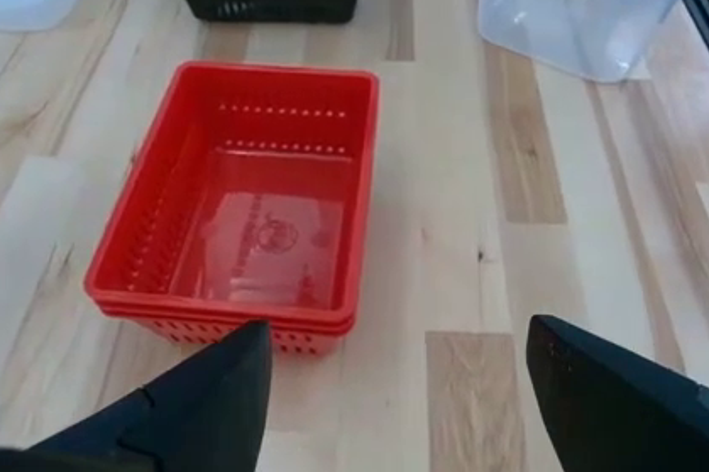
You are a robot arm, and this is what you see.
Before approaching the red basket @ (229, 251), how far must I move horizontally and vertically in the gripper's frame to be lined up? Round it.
Left: 8 cm, then down: 6 cm.
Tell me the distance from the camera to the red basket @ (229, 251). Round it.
32 cm.
